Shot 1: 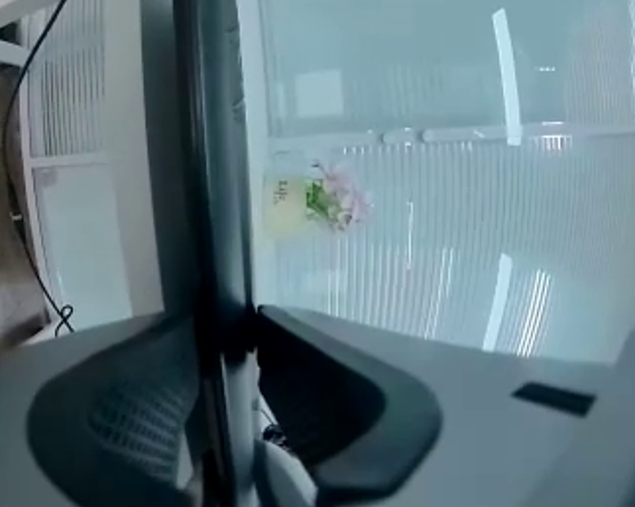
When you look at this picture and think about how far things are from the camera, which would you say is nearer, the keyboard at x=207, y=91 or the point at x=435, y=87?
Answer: keyboard at x=207, y=91
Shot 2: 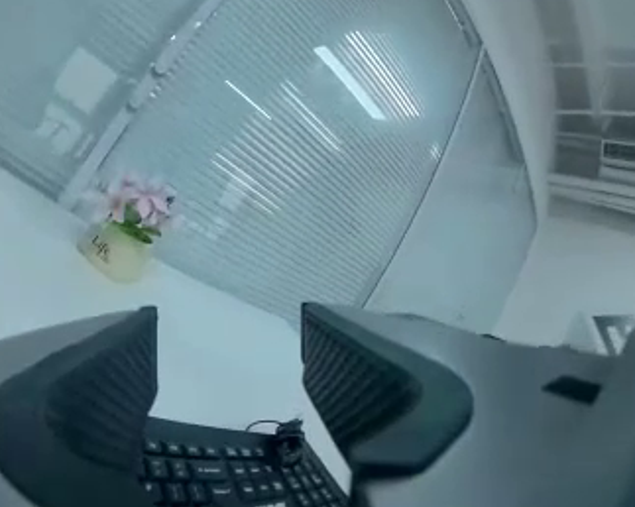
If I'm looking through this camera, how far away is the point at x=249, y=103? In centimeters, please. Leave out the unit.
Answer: 59.2
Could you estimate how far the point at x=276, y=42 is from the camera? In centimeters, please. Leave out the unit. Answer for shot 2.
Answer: 57.1
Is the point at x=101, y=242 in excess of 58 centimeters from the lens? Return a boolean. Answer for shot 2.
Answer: false
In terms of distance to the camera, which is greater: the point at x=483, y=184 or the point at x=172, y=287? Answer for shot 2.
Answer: point at x=483, y=184
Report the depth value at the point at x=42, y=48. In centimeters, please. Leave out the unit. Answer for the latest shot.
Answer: 28.5
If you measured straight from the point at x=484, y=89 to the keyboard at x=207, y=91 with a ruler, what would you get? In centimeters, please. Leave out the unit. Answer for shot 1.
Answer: 75.5
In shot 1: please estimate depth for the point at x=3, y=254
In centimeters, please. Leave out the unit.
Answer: 51.7
